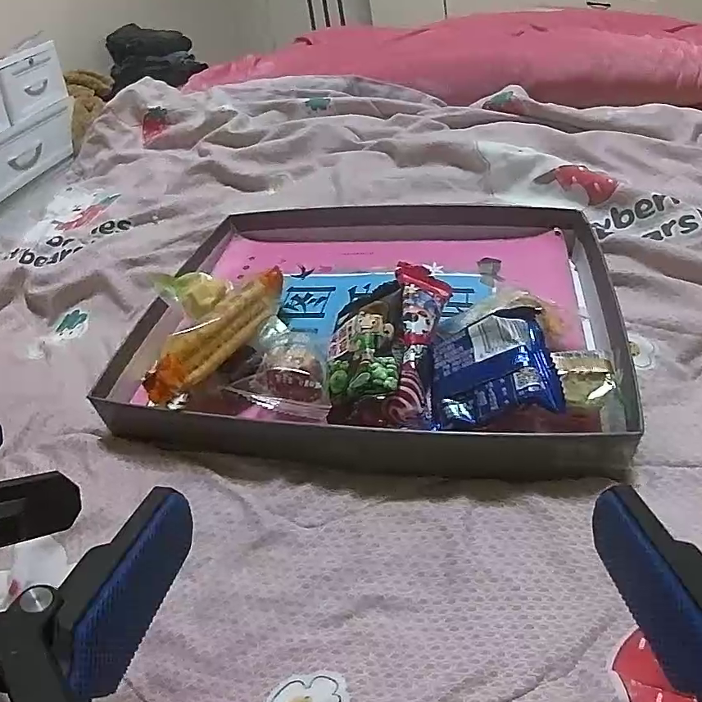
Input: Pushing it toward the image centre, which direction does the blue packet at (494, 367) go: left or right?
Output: left
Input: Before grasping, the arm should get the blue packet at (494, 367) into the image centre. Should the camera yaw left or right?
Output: right
